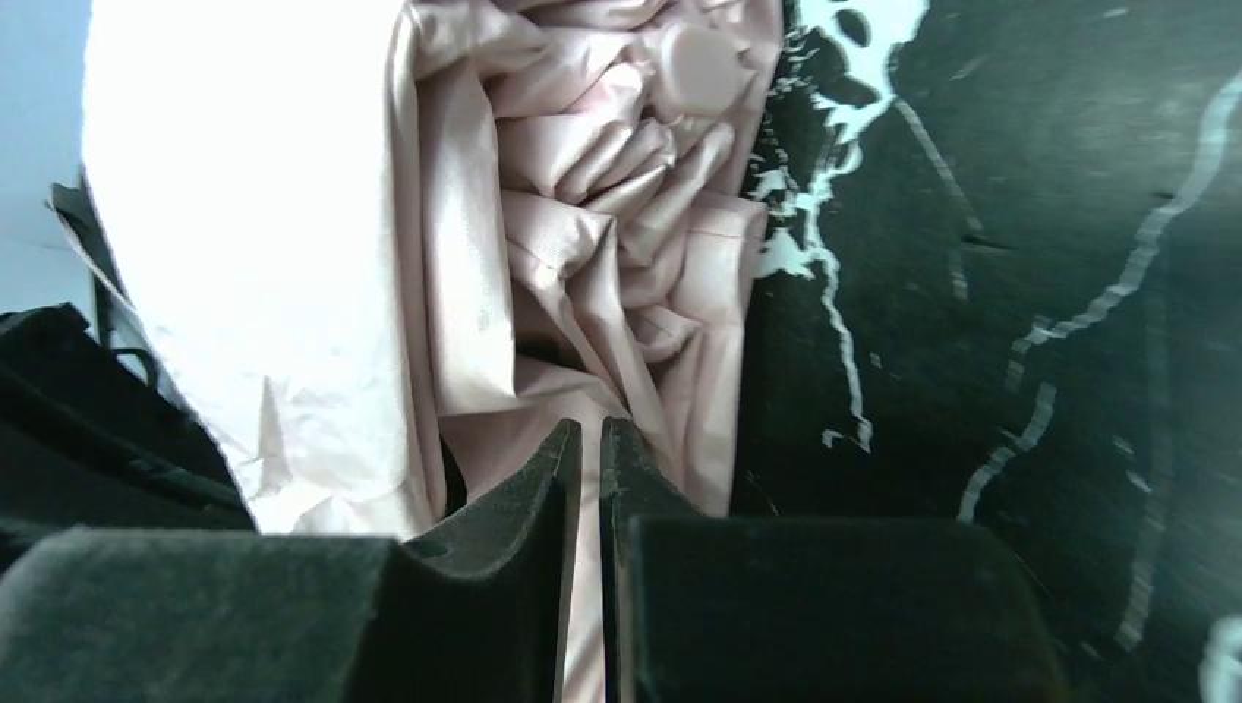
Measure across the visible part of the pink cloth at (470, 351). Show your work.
True size ≈ 12.2 cm
Edges: (157, 351), (740, 351)
Size in pixels = 740 − 157 = 583 px
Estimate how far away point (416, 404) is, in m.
0.12
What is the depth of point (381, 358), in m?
0.11
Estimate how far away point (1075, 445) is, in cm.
11.4
